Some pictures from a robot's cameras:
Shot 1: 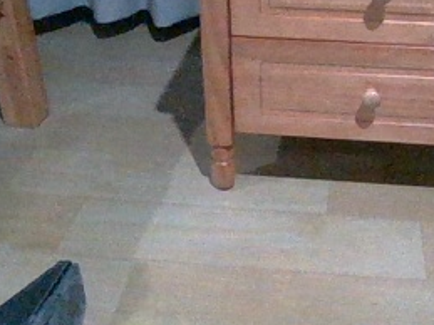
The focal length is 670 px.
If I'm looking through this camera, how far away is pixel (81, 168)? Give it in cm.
104.8 centimetres
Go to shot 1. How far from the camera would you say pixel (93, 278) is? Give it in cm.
83.9 centimetres
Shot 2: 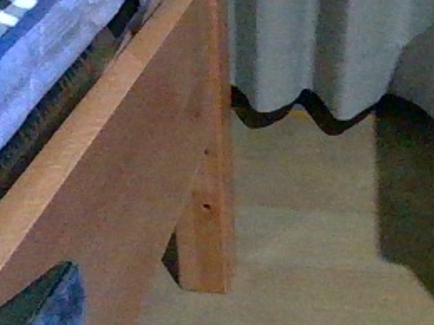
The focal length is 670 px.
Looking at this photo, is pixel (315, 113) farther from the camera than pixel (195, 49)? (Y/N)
Y
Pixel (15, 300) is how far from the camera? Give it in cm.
9.3 centimetres
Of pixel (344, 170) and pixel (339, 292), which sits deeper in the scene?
pixel (344, 170)
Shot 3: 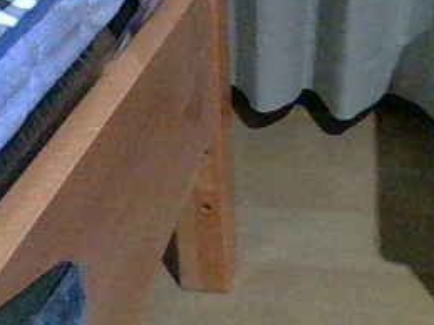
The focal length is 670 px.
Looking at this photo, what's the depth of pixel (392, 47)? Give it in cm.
104.1 centimetres
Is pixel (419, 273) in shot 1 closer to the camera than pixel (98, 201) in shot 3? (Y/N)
N
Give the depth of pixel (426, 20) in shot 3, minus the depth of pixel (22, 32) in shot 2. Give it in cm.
67.2 centimetres
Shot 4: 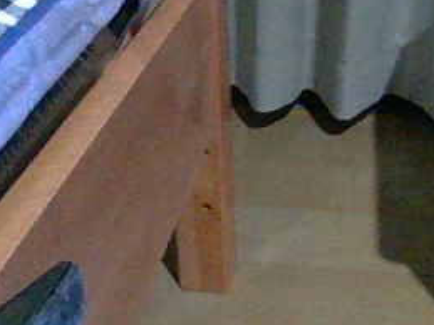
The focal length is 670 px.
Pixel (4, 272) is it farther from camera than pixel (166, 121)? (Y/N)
N
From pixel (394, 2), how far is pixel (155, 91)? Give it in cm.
64.1 centimetres
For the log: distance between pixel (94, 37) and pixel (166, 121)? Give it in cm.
9.5 centimetres
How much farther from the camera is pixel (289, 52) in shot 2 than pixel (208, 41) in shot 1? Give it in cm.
22.5 centimetres
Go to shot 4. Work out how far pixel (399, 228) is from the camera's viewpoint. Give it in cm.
88.7 centimetres
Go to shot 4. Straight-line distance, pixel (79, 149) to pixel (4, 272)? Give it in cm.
8.8 centimetres
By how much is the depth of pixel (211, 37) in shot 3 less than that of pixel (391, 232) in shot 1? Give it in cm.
29.1 centimetres
